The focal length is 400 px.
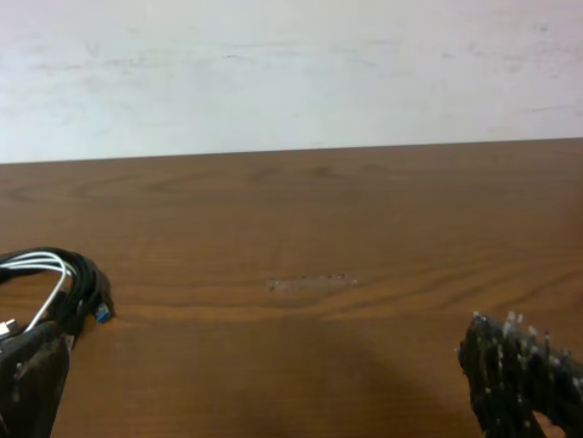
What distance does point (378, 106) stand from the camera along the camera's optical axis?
1.931 ft

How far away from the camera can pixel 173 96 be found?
550 millimetres

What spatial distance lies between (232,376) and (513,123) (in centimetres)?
57.1

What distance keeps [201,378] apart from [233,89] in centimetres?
40.8

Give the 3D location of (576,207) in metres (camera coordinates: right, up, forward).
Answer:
(0.320, 0.013, 0.471)

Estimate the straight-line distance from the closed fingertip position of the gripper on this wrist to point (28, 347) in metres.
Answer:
0.049

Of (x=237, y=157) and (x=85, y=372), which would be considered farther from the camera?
(x=237, y=157)

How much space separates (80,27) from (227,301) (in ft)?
1.378

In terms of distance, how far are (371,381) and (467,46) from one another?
1.580ft

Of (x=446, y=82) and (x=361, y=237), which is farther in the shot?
(x=446, y=82)

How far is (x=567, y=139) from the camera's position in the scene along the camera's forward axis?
63.9 cm

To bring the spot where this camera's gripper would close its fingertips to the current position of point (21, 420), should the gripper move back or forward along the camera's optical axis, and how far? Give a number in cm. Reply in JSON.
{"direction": "back", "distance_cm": 1.8}

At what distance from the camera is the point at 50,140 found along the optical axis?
56.5 cm

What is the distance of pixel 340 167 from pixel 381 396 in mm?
348

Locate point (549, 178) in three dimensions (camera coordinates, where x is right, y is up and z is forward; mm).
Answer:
(328, 52, 531)

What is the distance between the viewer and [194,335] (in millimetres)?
308

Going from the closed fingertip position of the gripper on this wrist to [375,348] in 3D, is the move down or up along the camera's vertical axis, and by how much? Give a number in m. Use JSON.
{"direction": "down", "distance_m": 0.063}

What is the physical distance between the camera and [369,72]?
22.12 inches

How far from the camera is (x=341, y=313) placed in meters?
0.331

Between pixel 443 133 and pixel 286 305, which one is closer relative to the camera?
pixel 286 305

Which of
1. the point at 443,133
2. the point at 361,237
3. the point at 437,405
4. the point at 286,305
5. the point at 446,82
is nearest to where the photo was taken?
the point at 437,405

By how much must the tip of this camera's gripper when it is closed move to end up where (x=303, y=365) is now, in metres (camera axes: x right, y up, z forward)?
(0.017, -0.072, 0.193)

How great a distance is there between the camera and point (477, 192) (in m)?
0.501

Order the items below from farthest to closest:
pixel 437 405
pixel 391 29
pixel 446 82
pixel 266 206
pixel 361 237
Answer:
pixel 446 82 → pixel 391 29 → pixel 266 206 → pixel 361 237 → pixel 437 405

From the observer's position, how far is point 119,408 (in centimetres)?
25.4

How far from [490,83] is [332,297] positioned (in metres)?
0.433

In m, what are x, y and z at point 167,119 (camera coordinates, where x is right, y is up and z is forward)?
(-0.184, 0.146, 0.567)
